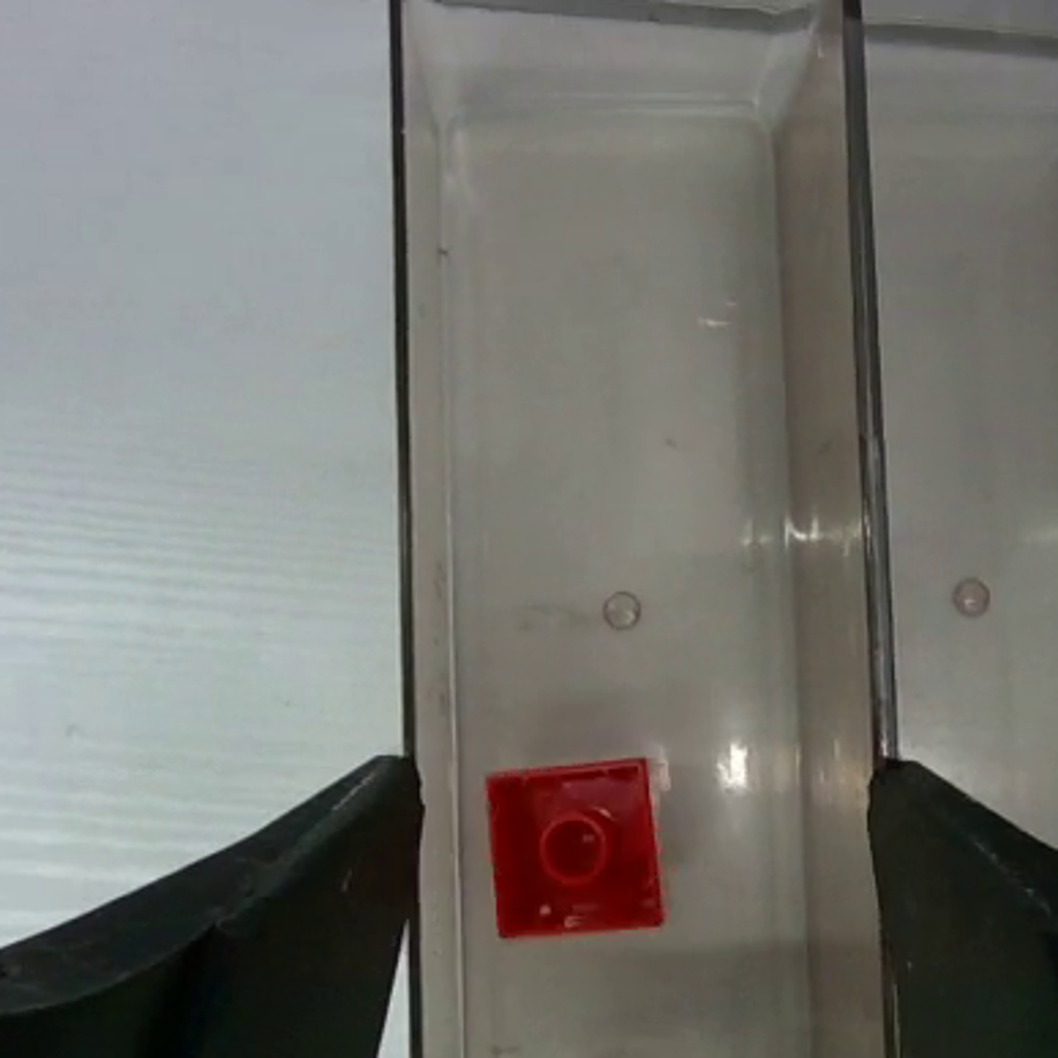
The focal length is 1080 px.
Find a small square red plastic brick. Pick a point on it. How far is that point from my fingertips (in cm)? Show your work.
Where the fingertips would meet: at (639, 781), depth ≈ 14.9 cm
Small square red plastic brick: at (573, 827), depth ≈ 20.9 cm
Ahead = object depth - fingertip depth = 20.9 - 14.9 = 6.0 cm
Right of the fingertips ≈ -1.3 cm
Down from the fingertips ≈ 1.7 cm
Straight-line distance = √(ahead² + right² + down²) = √(6.0² + (-1.3)² + 1.7²) = 6.4 cm
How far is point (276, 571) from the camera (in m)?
0.227
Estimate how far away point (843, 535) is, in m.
0.230
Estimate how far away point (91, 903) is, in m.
0.221
